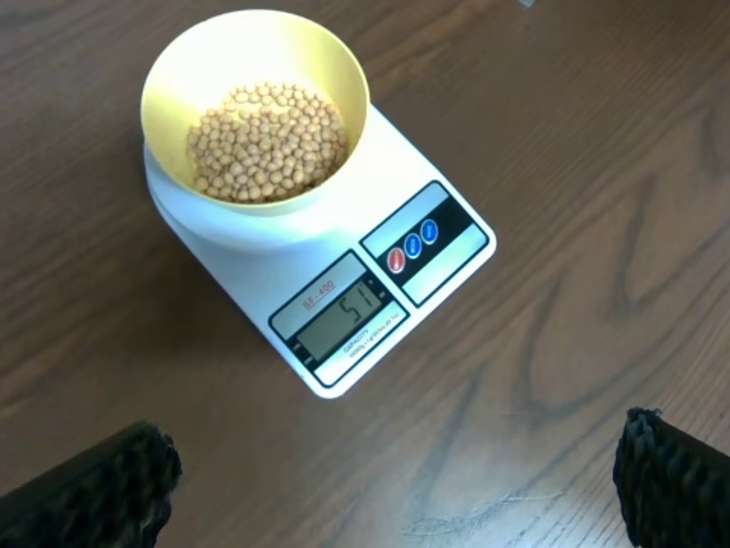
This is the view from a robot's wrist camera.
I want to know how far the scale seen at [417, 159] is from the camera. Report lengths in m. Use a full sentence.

Looking through the camera, the scale seen at [417, 159] is about 0.327 m away.

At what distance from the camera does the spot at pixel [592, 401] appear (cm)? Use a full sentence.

Seen from the camera, the spot at pixel [592, 401] lies at a depth of 30.6 cm.

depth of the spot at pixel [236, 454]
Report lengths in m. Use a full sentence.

The camera is separated from the spot at pixel [236, 454] by 0.295 m.

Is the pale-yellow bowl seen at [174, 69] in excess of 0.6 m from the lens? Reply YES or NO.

NO

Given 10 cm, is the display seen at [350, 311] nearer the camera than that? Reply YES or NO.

NO

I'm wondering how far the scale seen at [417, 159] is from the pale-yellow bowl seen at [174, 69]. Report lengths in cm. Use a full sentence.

A string stretched from the pale-yellow bowl seen at [174, 69] to the scale seen at [417, 159] would measure 15.2 cm.

